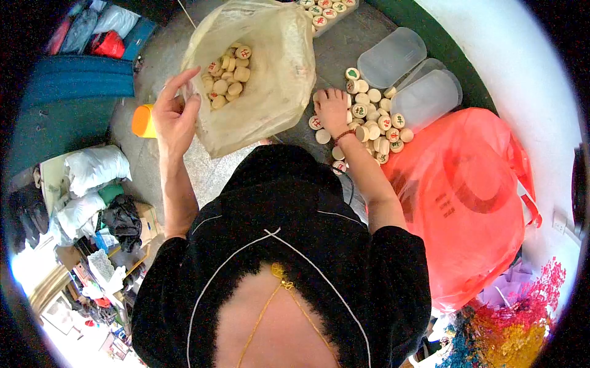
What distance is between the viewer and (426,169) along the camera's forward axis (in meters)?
0.397

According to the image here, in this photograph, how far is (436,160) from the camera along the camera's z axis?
373mm

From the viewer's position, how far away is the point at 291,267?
0.174 m

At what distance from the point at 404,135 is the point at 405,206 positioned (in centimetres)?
19.9

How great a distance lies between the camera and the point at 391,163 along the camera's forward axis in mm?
489

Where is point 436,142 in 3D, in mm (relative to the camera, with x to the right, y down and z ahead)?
(354, -125, 378)

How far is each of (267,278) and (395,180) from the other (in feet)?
1.409

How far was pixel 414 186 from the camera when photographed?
418 mm

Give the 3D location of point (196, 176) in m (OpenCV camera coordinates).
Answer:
(-0.835, -0.119, 1.391)

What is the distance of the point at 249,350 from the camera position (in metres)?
0.108

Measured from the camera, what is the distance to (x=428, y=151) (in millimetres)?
398

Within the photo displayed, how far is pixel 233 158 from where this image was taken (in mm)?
1322

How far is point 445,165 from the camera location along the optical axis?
0.346 metres

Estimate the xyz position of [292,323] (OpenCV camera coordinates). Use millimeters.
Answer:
(-5, 111, 129)
